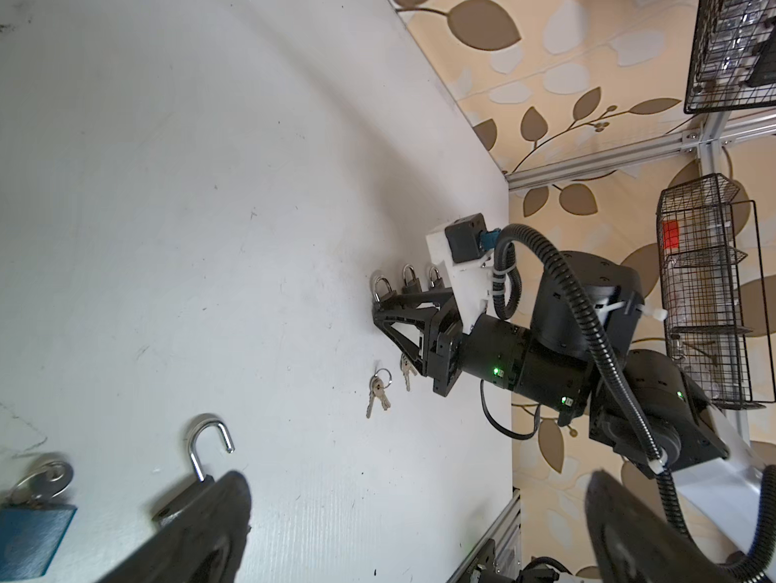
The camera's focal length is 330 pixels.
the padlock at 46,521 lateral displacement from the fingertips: Left 16 centimetres.
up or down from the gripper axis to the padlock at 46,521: Down.
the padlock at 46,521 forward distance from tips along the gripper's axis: 3 centimetres.
